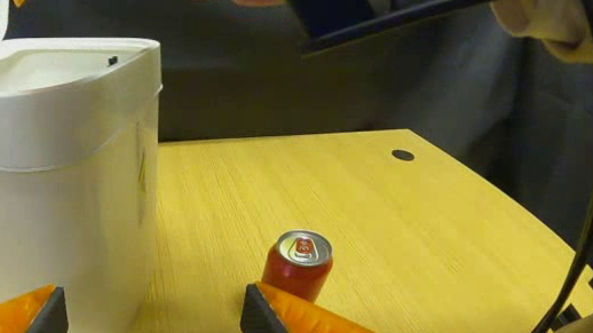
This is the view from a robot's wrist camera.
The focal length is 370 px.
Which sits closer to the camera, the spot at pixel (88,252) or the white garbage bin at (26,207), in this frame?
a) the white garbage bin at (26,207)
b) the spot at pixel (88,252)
a) the white garbage bin at (26,207)
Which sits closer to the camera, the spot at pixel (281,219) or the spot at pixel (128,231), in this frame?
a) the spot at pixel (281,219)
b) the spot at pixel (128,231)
b) the spot at pixel (128,231)
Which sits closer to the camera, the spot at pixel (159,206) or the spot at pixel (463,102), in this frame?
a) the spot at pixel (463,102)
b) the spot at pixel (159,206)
b) the spot at pixel (159,206)
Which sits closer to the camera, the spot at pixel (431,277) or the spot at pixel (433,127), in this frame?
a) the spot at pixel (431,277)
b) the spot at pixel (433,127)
a) the spot at pixel (431,277)
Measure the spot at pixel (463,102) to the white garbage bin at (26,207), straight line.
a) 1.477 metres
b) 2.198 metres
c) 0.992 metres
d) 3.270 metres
c) 0.992 metres
